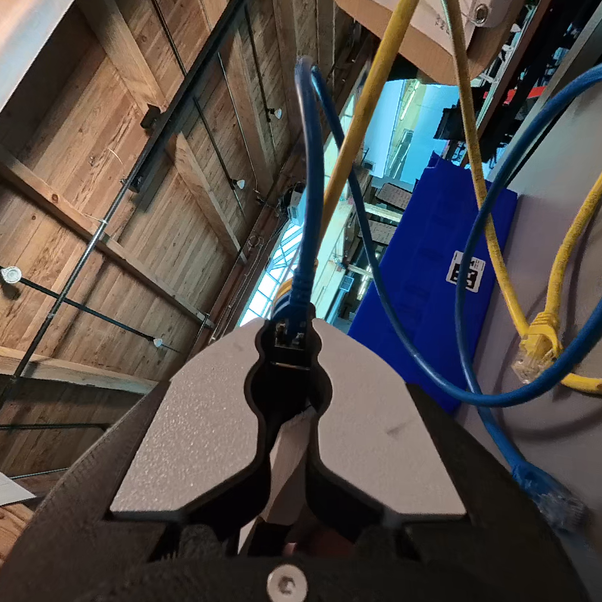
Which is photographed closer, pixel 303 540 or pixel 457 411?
pixel 303 540

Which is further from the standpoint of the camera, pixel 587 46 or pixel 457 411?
pixel 587 46

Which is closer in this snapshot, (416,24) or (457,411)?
(457,411)

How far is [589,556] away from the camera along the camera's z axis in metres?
0.100

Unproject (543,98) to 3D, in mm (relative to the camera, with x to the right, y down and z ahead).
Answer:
(328, -267, 527)

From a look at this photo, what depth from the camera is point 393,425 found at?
79 mm

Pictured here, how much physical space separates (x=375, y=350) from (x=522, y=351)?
0.344 feet

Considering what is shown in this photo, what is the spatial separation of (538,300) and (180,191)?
451.7 cm

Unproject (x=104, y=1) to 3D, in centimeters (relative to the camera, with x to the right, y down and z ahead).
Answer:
(-126.6, -187.5, 246.1)

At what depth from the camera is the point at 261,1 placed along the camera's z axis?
451.9 cm

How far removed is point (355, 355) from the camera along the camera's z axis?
0.104 meters

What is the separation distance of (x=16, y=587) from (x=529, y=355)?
0.655 ft

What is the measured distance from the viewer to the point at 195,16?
11.953 ft

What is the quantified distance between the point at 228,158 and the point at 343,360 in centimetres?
532.3

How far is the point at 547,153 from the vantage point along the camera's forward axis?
14.63 inches

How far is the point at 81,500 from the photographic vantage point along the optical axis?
5.9cm

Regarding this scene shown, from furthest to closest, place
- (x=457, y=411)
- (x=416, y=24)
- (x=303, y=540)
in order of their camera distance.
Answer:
1. (x=416, y=24)
2. (x=457, y=411)
3. (x=303, y=540)

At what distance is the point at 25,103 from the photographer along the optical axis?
7.990ft

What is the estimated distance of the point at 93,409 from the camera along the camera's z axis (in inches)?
156.33

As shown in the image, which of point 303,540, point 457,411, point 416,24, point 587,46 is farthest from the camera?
point 587,46

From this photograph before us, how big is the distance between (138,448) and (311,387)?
50mm

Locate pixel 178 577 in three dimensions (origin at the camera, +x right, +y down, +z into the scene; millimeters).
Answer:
(-18, 41, 45)

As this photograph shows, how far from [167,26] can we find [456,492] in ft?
13.910
